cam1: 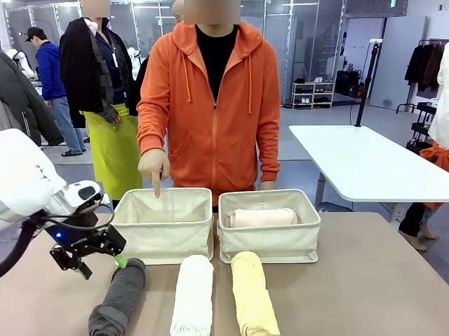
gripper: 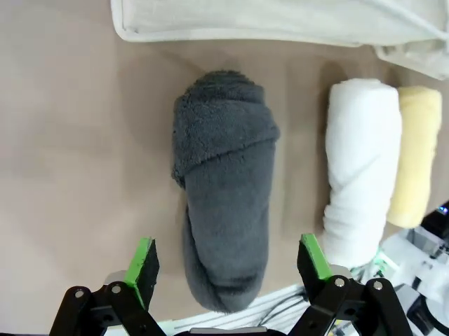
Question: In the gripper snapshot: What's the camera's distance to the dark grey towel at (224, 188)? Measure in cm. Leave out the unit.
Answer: 17.5

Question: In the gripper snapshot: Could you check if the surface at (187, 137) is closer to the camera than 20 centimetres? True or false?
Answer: true

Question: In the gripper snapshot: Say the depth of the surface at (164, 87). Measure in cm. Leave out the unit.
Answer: 20.5

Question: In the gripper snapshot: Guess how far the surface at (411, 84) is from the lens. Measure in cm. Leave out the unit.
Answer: 32.3

